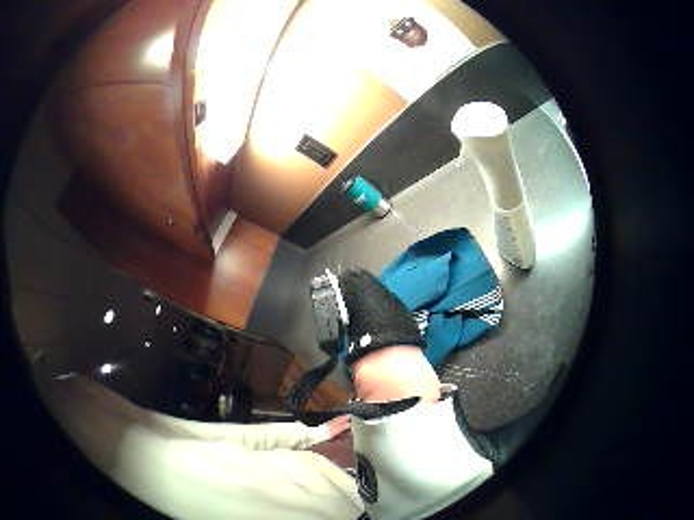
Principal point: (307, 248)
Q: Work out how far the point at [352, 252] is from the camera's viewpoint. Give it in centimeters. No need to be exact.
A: The point at [352, 252] sits about 64 centimeters away.
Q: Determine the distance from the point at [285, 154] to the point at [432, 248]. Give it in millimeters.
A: About 538 millimeters.
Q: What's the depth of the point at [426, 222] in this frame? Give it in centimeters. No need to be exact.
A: Looks like 38 centimeters.
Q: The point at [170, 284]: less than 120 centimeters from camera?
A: Yes.
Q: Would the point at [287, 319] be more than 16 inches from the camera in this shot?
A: Yes.
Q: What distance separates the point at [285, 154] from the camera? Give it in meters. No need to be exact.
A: I'd say 0.55 meters.
